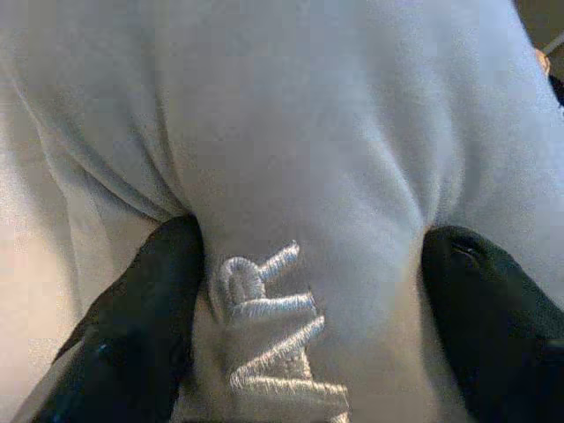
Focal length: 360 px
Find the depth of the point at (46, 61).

2.9 inches

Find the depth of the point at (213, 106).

2.9 inches

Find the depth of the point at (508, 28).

3.2 inches

